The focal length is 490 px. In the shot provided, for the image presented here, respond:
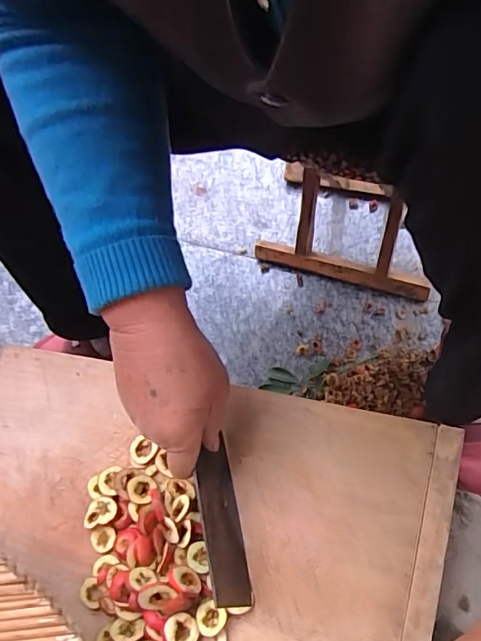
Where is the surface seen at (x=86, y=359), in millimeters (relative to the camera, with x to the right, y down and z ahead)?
(-149, 51, 517)

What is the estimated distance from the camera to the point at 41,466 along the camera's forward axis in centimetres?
46.8

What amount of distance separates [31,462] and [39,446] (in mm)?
16

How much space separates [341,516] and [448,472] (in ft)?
0.325

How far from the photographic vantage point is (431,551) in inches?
13.66

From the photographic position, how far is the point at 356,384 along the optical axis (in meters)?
0.656

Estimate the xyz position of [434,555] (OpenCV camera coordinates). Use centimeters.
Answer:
(15.9, 19.3, 34.5)

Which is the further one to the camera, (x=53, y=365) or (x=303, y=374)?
(x=303, y=374)

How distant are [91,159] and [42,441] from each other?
0.269 metres

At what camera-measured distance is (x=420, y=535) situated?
356 mm

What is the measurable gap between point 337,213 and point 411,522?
22.76 inches

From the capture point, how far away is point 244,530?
39.2cm

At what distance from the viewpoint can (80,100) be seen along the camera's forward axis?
0.356 metres

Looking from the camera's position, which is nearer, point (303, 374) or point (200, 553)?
point (200, 553)

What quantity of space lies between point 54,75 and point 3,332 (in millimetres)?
607

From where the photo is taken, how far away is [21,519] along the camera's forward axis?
17.47 inches

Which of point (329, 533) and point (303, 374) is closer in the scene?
point (329, 533)

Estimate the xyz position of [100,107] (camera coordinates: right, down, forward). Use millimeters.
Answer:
(-82, -123, 356)

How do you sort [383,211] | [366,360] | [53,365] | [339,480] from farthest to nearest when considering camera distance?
[383,211] → [366,360] → [53,365] → [339,480]

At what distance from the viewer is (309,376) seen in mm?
688

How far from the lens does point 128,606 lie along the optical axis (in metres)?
0.363

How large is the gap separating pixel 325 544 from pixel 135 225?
0.922 ft

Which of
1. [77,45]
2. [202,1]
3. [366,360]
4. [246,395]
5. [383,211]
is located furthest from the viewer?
[383,211]
